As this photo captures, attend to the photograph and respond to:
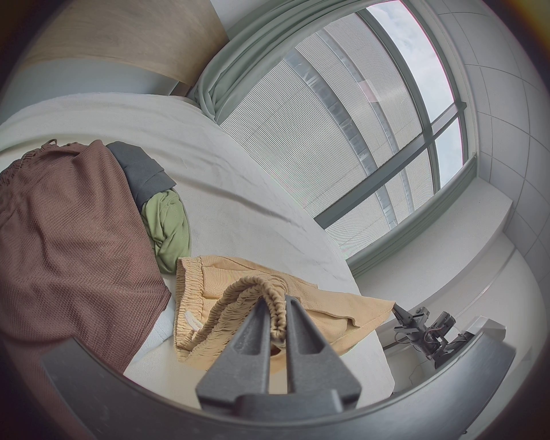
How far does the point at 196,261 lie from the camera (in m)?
0.195

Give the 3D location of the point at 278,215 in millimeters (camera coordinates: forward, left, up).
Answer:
(669, -15, 22)

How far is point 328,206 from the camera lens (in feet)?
4.877

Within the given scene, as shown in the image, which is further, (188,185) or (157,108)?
(157,108)

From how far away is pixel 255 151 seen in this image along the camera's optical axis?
1095mm

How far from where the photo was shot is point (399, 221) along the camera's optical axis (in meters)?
1.532

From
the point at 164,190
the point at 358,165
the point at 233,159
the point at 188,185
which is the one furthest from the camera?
the point at 358,165

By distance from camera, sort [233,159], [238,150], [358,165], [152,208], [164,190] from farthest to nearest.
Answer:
[358,165], [238,150], [233,159], [164,190], [152,208]

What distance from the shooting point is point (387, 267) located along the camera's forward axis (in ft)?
5.384

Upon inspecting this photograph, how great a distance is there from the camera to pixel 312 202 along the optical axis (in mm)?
1433

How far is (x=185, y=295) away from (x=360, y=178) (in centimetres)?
160.2

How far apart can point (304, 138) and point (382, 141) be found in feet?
2.604

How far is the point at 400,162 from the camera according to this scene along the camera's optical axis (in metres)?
1.116

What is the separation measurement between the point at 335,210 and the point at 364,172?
48.5cm

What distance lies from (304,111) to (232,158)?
28.23 inches

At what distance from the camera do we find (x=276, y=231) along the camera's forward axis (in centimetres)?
56.1

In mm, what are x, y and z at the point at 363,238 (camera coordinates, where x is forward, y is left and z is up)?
(1660, -1105, -221)

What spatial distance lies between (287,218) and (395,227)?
1.603 meters

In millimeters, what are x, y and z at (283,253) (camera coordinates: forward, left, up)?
(496, -30, -112)

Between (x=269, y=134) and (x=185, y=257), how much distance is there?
3.573 feet

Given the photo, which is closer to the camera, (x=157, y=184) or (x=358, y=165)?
(x=157, y=184)

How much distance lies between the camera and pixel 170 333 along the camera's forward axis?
0.437 ft

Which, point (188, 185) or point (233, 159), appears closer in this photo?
point (188, 185)
